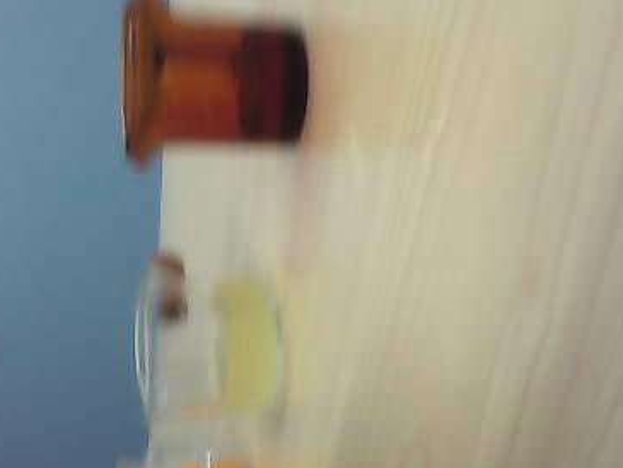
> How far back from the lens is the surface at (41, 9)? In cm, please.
145.8 centimetres.
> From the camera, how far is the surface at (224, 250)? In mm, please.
444 millimetres.
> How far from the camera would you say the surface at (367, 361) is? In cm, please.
22.4 centimetres.
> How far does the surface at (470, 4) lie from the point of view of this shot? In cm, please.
16.1 centimetres.
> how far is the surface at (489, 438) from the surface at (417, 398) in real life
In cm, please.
3.5 centimetres.
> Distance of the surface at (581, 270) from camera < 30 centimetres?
Yep.
